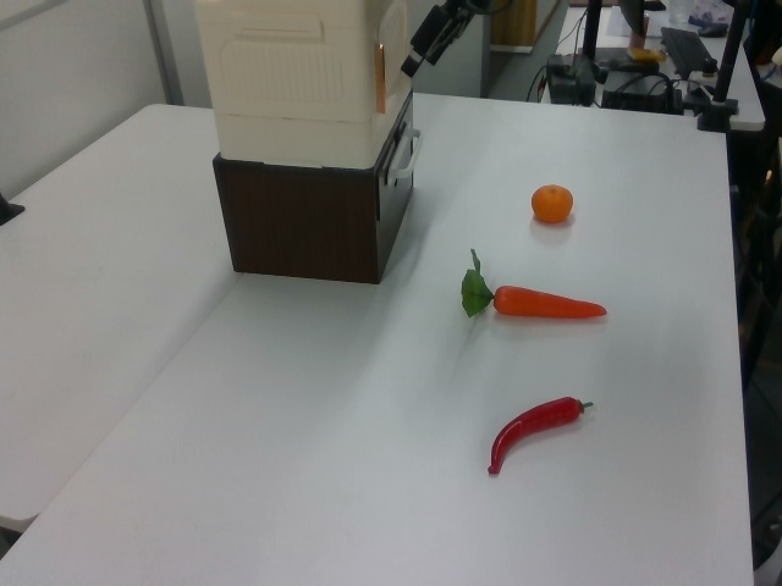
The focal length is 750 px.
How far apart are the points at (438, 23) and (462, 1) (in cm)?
4.6
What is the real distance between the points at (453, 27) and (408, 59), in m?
0.074
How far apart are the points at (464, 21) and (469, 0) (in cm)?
5.6
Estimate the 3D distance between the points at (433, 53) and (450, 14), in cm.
11.7
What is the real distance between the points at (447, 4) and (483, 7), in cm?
4.8
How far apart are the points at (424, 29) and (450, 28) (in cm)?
4.9
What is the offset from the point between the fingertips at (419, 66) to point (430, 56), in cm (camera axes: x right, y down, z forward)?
1.8, -2.4, 3.1
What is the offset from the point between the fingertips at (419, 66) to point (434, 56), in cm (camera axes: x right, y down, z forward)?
2.3, -2.3, 2.9
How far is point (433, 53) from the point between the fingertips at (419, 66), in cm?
4.5
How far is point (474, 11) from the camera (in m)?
1.000
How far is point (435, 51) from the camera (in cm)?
111.6
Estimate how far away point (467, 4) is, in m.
0.991
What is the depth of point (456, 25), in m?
1.022
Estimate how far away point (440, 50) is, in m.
1.112
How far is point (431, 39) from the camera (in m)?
0.993
